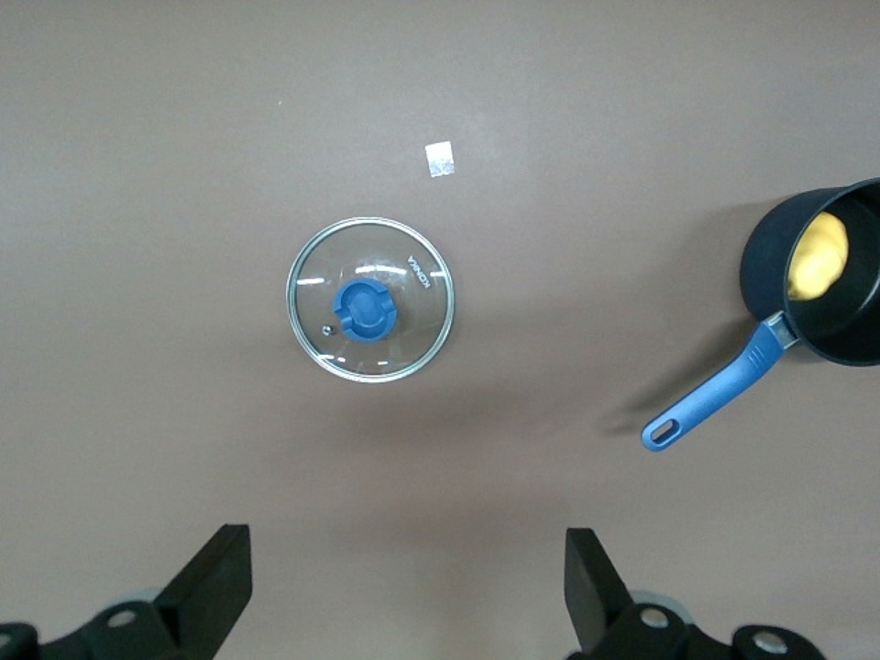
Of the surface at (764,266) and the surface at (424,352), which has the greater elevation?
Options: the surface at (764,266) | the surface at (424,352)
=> the surface at (764,266)
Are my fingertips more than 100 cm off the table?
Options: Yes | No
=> No
